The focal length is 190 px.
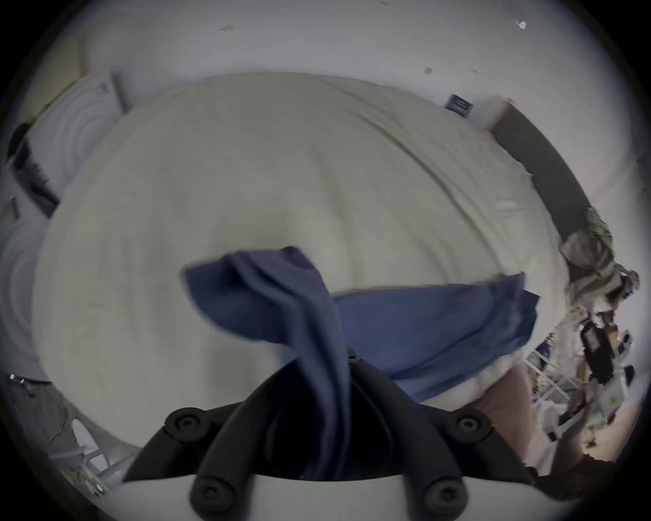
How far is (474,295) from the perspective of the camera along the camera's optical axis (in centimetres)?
24.8

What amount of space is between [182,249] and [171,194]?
111 mm

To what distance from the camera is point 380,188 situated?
313 mm

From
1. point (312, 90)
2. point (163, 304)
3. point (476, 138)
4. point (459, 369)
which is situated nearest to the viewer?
point (163, 304)

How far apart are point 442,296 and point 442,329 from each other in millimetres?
49

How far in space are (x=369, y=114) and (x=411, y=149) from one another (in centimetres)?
16.5

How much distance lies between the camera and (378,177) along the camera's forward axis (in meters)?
0.323

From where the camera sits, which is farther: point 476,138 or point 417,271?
point 476,138

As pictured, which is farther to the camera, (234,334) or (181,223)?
(181,223)

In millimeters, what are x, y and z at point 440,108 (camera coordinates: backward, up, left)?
(-693, 809, -611)

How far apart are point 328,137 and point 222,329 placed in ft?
1.256

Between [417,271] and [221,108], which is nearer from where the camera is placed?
[417,271]

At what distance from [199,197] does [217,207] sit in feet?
0.135

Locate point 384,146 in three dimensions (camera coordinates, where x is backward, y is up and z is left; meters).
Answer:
(-0.367, 0.254, -0.129)

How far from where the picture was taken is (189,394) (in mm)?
152

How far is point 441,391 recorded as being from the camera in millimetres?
206

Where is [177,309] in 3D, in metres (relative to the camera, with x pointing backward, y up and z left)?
(-0.185, -0.059, 0.179)

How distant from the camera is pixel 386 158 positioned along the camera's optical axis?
0.351 metres

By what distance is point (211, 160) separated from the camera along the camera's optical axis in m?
0.272

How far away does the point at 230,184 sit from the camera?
260mm

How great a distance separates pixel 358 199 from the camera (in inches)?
11.54

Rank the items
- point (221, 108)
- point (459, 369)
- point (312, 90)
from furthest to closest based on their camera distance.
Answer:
point (312, 90)
point (221, 108)
point (459, 369)

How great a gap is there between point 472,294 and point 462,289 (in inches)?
0.77
